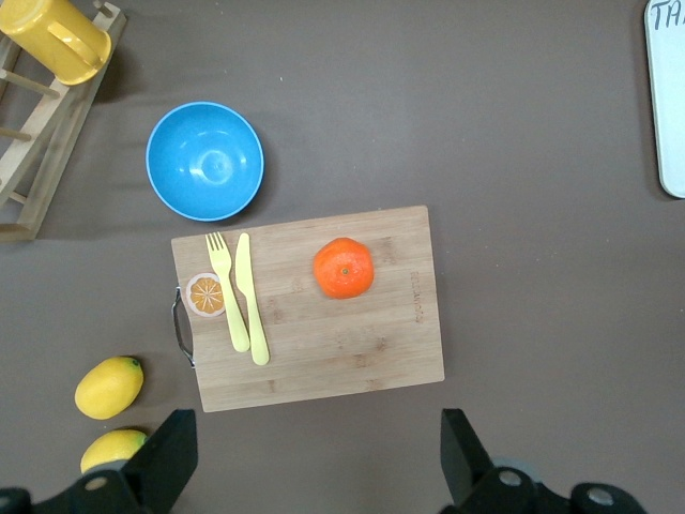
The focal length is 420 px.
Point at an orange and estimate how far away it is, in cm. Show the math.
Location: (344, 265)
Opposite edges: (331, 241), (357, 295)
Size in pixels = √((357 − 331)² + (295 − 241)²) = 60 px
Real size ≈ 7.0 cm
Distance from the camera = focal length × real size / size in pixels = 420 × 7.0 / 60 = 49.0 cm
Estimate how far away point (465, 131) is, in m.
0.53
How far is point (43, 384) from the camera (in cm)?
55.5
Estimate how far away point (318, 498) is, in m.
0.59
